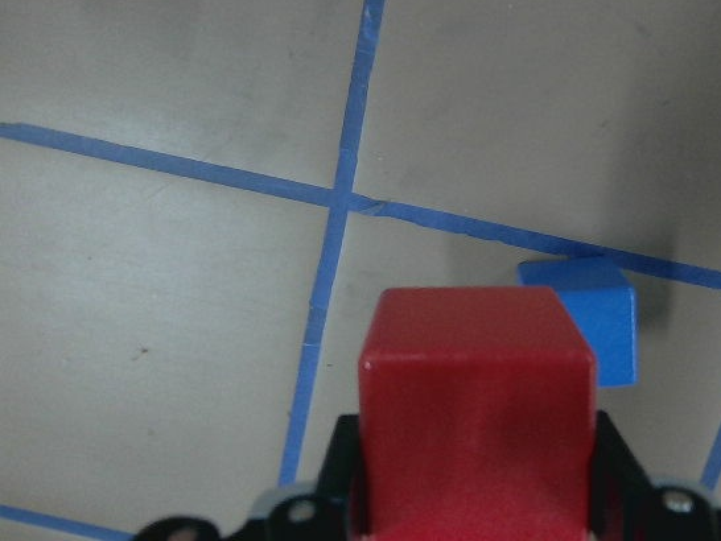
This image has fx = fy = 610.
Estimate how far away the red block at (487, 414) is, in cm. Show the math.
Real size ~ 5.0 cm
Edges: (361, 414), (594, 414)
Size in the image = 594 - 361 = 233 px
Depth = focal length * real size / size in the image = 610 * 5.0 / 233 = 13.1 cm
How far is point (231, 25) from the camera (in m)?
0.305
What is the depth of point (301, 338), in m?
0.341
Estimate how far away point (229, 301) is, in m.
0.338
